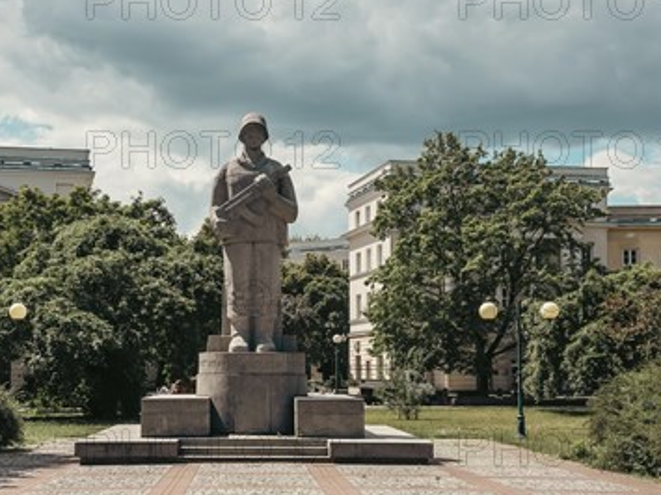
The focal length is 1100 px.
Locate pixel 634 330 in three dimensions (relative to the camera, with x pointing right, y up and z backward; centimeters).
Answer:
(1086, -295, -4034)

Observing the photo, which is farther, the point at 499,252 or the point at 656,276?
the point at 499,252

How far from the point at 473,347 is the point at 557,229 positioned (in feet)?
24.3

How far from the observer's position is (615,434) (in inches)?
764

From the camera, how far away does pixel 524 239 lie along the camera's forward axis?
54688mm

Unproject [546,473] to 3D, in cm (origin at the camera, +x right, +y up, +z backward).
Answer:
(354, -372, -1853)

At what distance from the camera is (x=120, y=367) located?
36.4 metres

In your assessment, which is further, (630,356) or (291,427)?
(630,356)

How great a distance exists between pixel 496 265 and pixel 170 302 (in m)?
21.9

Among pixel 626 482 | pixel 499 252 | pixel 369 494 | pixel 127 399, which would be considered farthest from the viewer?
pixel 499 252

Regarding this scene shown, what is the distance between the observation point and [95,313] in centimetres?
3646

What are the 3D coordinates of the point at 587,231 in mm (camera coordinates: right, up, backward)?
(17277, 1093, -75309)

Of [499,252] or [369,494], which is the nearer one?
[369,494]

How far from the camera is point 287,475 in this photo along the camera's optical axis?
16.6 m

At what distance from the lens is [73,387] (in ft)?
116

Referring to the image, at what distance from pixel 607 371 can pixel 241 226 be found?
2531cm

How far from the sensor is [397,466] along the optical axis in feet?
61.3

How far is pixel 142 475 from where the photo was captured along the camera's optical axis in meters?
16.7

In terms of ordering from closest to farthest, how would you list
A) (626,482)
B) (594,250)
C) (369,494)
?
(369,494)
(626,482)
(594,250)

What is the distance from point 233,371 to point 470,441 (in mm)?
8037

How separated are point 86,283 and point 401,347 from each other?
21.9 m

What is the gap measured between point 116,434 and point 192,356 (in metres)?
18.5

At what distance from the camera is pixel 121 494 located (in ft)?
47.2
